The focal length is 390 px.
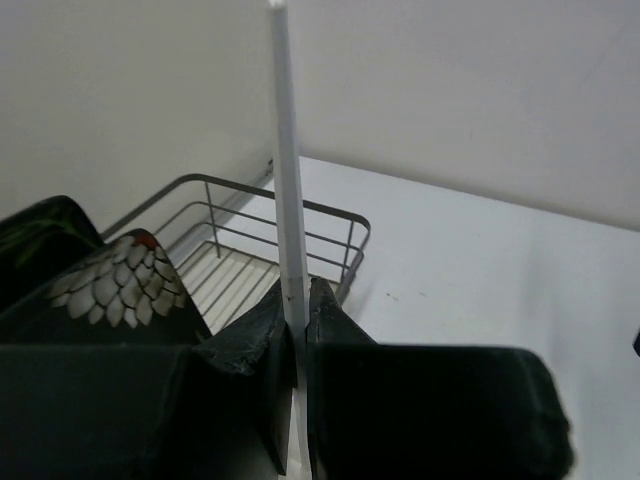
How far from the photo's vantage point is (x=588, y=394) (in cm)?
40.9

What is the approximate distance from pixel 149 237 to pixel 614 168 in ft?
2.108

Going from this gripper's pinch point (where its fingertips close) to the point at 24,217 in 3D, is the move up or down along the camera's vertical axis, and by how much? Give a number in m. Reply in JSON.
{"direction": "up", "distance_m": 0.035}

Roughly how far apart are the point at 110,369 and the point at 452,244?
0.600 metres

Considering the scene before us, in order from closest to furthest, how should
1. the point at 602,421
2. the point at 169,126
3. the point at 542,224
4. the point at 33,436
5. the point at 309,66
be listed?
the point at 33,436 < the point at 602,421 < the point at 169,126 < the point at 542,224 < the point at 309,66

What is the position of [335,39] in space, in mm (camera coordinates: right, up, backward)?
(26, 339, -648)

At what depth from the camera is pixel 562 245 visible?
587mm

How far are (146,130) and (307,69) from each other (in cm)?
33.7

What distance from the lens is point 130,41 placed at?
433 millimetres

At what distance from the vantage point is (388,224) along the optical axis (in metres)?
0.630

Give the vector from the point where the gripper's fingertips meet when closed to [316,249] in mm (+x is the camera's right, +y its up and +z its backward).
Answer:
(1, 8, -435)

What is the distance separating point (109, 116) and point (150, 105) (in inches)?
2.42

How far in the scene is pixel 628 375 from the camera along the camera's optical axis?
425 mm

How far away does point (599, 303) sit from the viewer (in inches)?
19.74

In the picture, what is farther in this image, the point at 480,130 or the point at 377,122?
the point at 377,122

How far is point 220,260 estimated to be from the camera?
524 mm

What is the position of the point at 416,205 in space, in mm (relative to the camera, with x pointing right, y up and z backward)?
(164, 65, -667)

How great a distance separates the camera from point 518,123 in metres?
0.598

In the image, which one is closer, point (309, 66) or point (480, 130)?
point (480, 130)

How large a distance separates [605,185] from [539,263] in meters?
0.174

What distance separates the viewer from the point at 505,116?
23.67 inches

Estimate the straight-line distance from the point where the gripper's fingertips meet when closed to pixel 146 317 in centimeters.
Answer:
17.8

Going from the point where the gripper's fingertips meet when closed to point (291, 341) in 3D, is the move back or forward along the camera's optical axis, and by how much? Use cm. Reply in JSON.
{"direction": "back", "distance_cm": 4.4}

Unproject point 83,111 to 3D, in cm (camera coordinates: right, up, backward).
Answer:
(-24.7, 13.8, -40.6)

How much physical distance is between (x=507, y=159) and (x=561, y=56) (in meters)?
0.163

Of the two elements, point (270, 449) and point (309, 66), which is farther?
point (309, 66)

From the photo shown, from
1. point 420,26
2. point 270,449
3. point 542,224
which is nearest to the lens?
point 270,449
